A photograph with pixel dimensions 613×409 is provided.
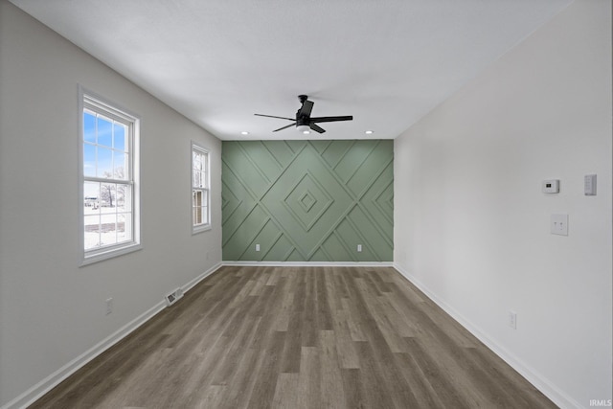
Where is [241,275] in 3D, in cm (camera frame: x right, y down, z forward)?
(-118, 130, 487)

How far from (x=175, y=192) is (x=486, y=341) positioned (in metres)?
4.04

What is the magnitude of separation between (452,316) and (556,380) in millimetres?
1303

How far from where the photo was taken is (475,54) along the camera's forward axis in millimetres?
2275

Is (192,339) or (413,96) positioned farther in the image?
(413,96)

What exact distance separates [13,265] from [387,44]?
307cm

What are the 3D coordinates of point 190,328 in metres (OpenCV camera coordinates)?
(-1.25, 1.32, 2.85)

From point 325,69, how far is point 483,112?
1587 millimetres

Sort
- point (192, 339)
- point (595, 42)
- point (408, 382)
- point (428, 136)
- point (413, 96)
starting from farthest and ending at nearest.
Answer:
1. point (428, 136)
2. point (413, 96)
3. point (192, 339)
4. point (408, 382)
5. point (595, 42)

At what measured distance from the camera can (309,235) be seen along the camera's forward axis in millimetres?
5559

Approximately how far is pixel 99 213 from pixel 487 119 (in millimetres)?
3802

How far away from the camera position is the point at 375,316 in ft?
10.2

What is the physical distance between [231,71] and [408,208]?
357 centimetres

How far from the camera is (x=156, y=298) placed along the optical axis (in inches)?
128

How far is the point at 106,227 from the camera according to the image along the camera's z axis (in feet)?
8.66

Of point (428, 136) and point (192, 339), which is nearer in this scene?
point (192, 339)

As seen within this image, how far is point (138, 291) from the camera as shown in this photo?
115 inches

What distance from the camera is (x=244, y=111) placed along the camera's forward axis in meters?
3.75

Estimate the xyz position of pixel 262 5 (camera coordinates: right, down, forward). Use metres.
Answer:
(-0.28, -1.29, 1.72)

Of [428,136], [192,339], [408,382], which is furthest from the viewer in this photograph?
[428,136]

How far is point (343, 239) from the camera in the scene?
554 cm

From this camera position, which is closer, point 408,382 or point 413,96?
point 408,382

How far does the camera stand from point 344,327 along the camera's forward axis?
112 inches
